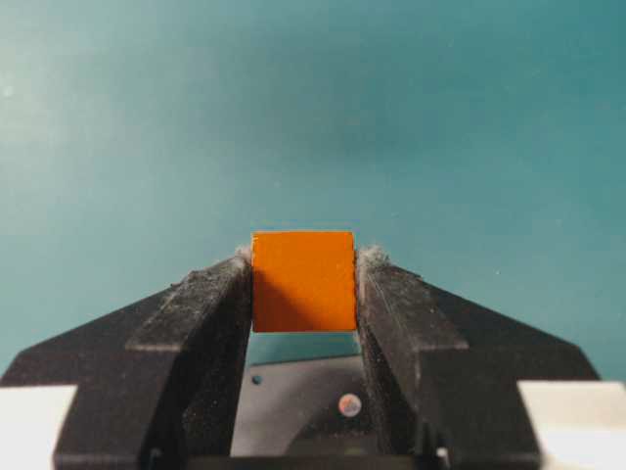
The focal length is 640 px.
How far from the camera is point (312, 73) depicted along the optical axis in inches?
13.96

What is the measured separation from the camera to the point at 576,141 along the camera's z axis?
0.344 metres

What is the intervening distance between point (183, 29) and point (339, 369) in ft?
0.682

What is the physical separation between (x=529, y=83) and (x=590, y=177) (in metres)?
0.061

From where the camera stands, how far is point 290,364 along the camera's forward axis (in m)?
0.322

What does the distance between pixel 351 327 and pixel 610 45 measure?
0.278m

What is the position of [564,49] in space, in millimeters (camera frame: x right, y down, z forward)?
(140, -107, 349)

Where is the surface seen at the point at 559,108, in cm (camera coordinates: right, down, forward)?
(13.7, -7.4, 34.6)

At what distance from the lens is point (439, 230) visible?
34.3cm

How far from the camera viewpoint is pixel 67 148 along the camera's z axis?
35.8cm

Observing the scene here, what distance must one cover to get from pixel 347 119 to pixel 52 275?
0.185 metres

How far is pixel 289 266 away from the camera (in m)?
0.157

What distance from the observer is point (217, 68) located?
0.357 meters

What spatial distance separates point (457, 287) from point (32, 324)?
0.762ft

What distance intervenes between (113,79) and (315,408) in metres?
0.213

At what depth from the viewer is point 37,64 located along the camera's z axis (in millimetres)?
363

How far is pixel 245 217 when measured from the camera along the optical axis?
1.145 ft

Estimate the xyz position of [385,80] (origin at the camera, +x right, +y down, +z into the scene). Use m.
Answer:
(0.043, -0.090, 0.352)
